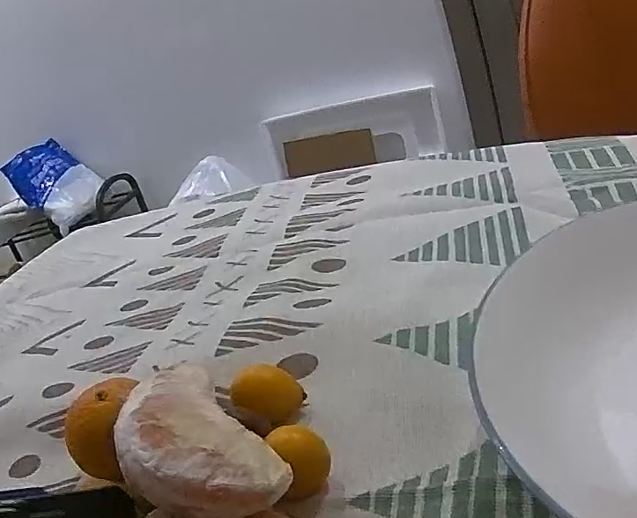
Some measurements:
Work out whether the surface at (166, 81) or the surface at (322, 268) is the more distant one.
the surface at (166, 81)
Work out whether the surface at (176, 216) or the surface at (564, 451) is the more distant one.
the surface at (176, 216)
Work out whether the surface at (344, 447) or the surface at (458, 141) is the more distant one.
the surface at (458, 141)
